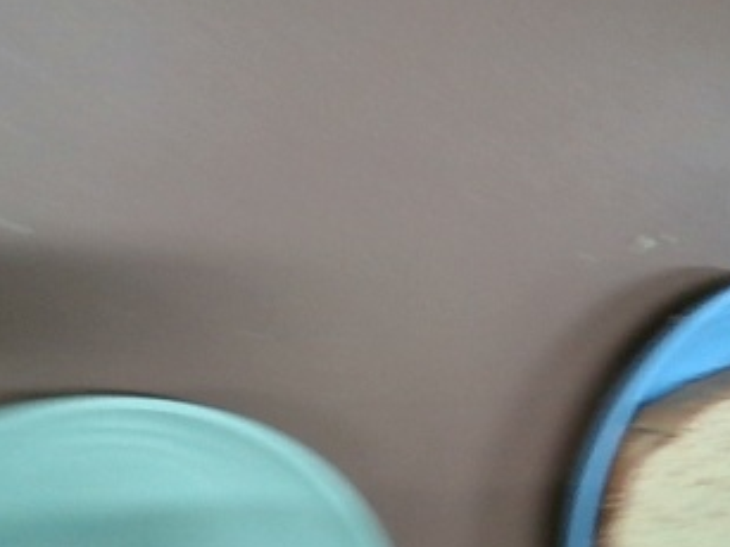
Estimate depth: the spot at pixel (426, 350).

~30 cm

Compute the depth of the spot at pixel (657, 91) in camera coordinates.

~33 cm

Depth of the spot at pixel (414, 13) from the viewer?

~28 cm

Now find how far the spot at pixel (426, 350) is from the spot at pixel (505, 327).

~3 cm

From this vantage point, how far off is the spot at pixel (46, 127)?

~23 cm

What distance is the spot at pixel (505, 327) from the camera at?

~32 cm

